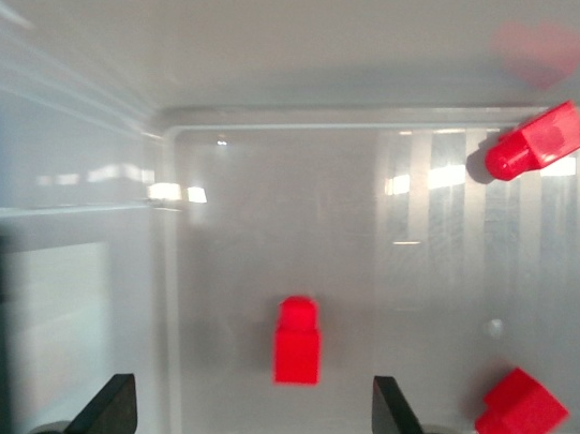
Question: Is the red block at (525,412) rightward of where the gripper currently is?
Answer: yes

Question: How far from the camera would you say the red block at (525,412) is? No need to be exact.
Answer: 11 in

